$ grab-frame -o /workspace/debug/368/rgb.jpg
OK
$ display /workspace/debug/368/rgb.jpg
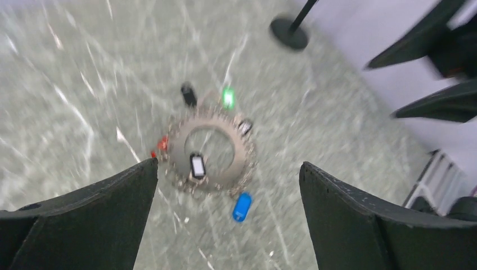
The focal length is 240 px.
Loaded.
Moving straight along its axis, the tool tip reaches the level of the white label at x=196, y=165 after 13 centimeters.
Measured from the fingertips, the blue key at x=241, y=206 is 26 centimeters away.
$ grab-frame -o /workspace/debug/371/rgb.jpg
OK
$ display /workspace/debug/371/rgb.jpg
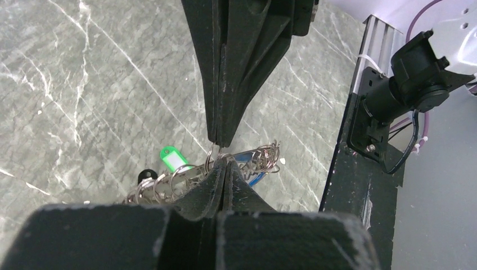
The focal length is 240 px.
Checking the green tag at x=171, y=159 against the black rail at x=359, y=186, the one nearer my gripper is the green tag.
